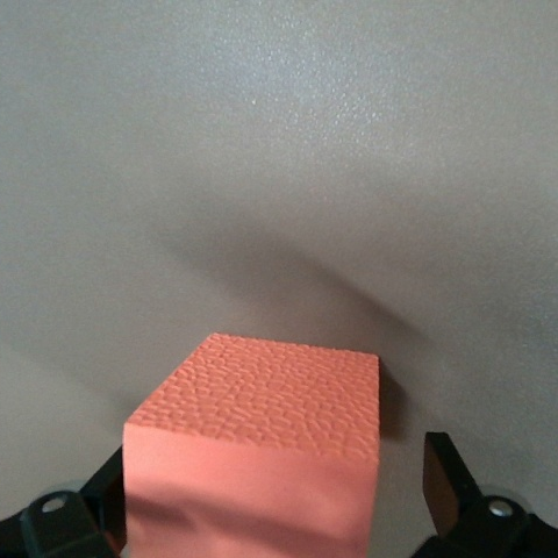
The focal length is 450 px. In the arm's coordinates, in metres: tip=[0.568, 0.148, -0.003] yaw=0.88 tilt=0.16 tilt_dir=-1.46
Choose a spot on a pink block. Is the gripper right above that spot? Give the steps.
Pink block: pixel (251, 452)
Spot straight below the gripper: (295, 443)
Offset right in the image ≈ 0.000 m
Offset up in the image ≈ 0.034 m
Image right, in the arm's axes = (cos(yaw), sin(yaw)) = (cos(0.88), sin(0.88)) = (0.637, 0.771)
Image up, in the arm's axes = (-sin(yaw), cos(yaw)) = (-0.771, 0.637)
Move = offset right · image right + offset up · image up = 0.000 · (0.637, 0.771) + 0.034 · (-0.771, 0.637) = (-0.026, 0.022) m
New position = tip + move = (0.568, 0.148) + (-0.026, 0.022) = (0.542, 0.170) m
Distance to move = √((-0.026)² + 0.022²) = 0.034 m
Lined up (within 0.02 m)? 0.034 ≥ 0.02, so no
